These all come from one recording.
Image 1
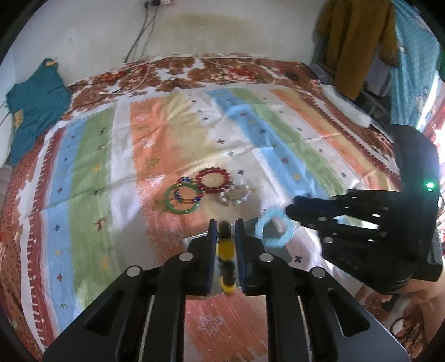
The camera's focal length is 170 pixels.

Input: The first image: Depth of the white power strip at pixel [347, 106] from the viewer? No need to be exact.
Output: 77 cm
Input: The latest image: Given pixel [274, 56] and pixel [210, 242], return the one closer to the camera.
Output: Pixel [210, 242]
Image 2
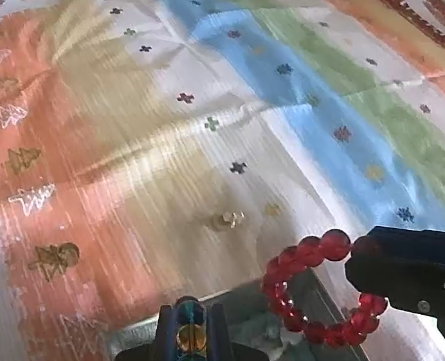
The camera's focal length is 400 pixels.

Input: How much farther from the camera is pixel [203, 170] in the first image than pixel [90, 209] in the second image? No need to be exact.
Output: 6 cm
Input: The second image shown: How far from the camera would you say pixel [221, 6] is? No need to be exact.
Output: 62 cm
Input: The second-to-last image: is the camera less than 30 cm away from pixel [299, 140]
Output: No
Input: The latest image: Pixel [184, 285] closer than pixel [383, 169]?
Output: Yes
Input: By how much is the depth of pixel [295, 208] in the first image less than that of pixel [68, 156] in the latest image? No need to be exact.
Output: 20 cm
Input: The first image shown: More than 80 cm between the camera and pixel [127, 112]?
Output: No
